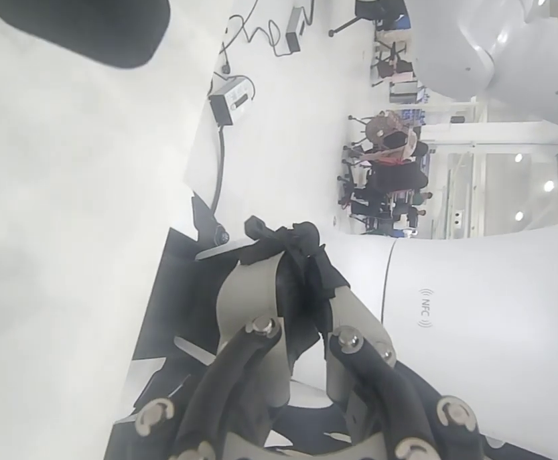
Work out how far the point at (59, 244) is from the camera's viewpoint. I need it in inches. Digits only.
9.0
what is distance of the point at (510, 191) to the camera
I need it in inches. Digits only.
180.3
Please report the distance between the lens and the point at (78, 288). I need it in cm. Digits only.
24.2
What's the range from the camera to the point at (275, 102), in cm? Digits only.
212.6
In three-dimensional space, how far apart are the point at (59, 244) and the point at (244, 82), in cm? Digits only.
161.9
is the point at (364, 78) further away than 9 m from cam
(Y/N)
N.
